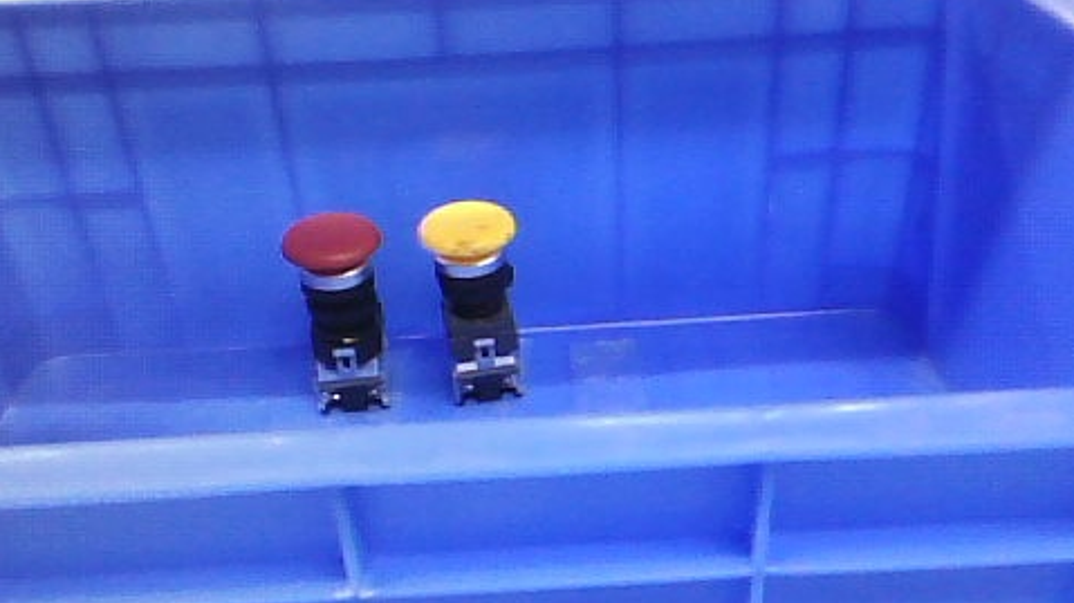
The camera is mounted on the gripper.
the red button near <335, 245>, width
approximately 1.5 inches
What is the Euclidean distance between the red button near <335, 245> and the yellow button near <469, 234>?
approximately 2.1 inches
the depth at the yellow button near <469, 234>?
approximately 17.1 inches
